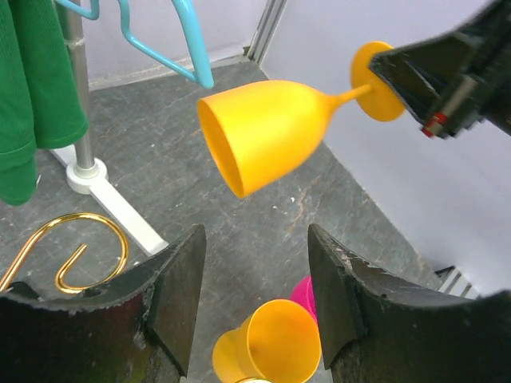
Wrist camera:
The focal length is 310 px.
1. Estimate depth: the rack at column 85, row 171.
(A) 46.7 centimetres (B) 97.6 centimetres
A
2. Can you confirm the rack lies to the right of the end effector?
(A) Yes (B) No
B
